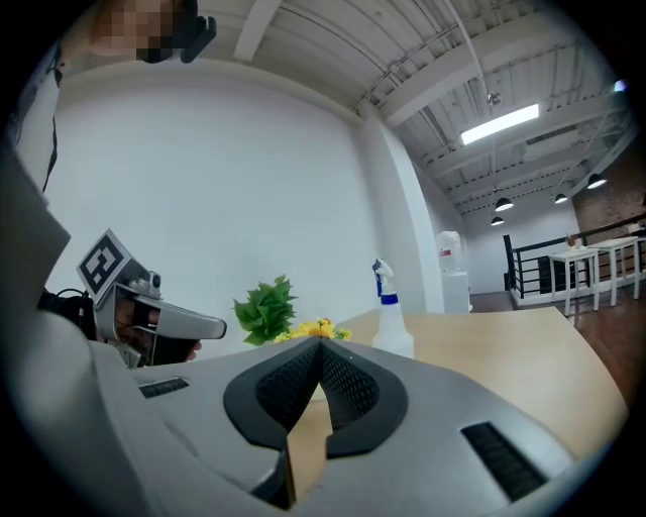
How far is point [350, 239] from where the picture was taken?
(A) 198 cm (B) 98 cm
B
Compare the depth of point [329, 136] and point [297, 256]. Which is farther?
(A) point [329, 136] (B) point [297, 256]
A
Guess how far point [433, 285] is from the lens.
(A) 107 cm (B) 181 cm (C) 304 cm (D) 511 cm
A
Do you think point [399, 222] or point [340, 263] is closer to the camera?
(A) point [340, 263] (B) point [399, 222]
A
